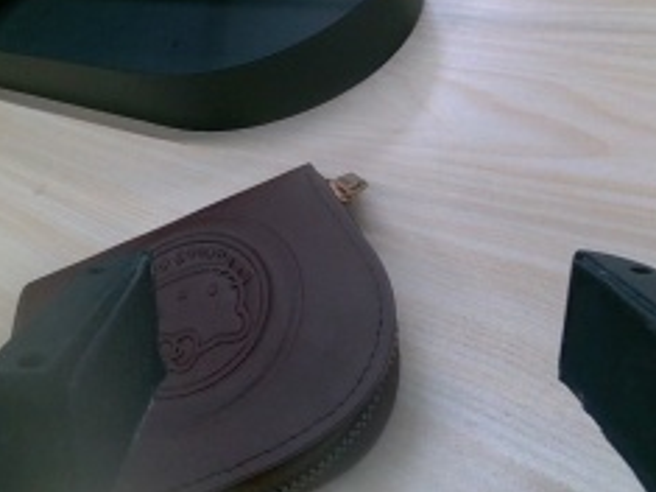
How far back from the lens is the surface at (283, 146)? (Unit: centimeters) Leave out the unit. 23.5
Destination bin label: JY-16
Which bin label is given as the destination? JY-16
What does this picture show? A close-up from a gripper camera shows a dark brown zip pouch with an embossed design on a pale wood-grain surface, near part of a dark, round-cornered object.
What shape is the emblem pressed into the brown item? The emblem is round.
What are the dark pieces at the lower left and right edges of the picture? The gripper's fingers
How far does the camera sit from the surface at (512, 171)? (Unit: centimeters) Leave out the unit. 19.8
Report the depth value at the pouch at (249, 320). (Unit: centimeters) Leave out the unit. 15.4
